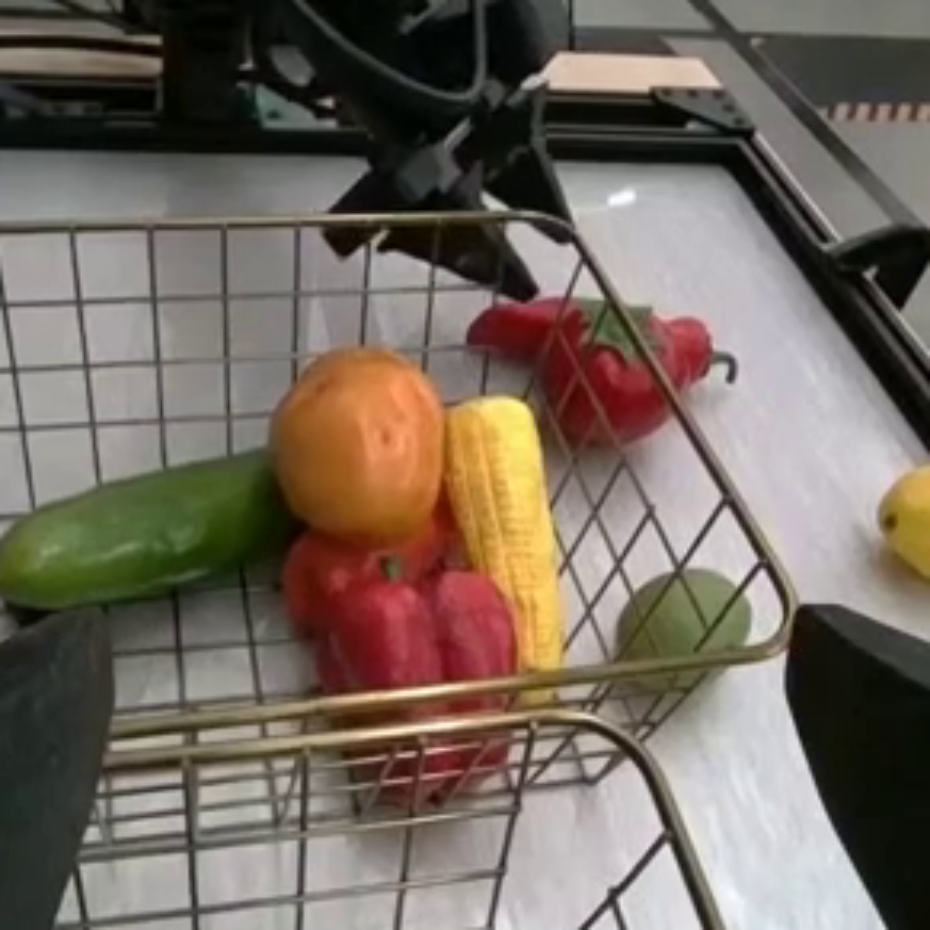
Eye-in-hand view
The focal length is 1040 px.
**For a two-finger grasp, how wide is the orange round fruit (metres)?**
~0.061 metres.

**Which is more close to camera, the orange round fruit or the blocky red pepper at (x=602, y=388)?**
The orange round fruit.

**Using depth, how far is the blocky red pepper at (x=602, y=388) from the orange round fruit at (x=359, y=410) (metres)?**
~0.152 metres.

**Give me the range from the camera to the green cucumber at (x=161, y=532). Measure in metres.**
~0.390 metres.

